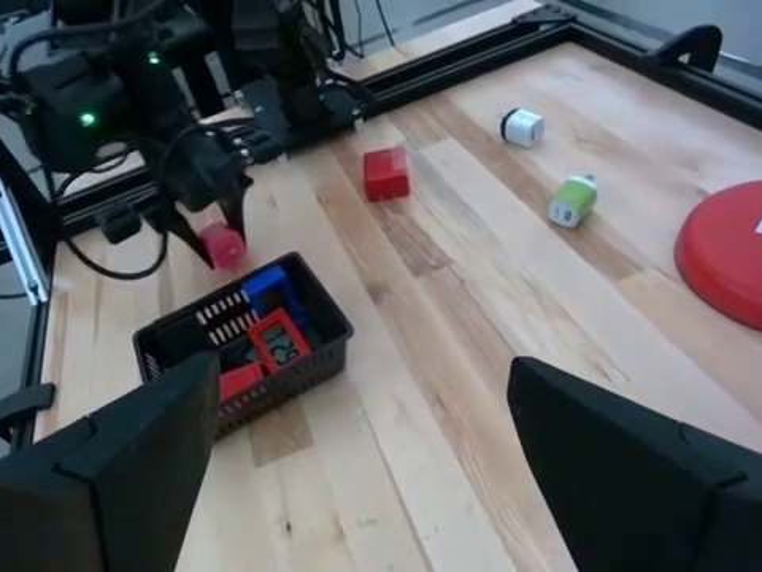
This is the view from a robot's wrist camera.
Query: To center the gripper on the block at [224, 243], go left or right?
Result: Left
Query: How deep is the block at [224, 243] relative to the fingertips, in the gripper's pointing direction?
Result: Approximately 15.6 inches
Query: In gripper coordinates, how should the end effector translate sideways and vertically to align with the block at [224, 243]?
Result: Left: 4.1 inches / down: 3.2 inches
